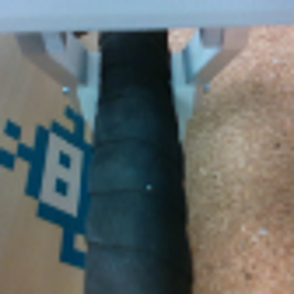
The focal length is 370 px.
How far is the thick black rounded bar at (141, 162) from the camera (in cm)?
12.6
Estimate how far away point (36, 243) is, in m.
0.179
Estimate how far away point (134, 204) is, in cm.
11.3
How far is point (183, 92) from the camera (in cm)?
14.8
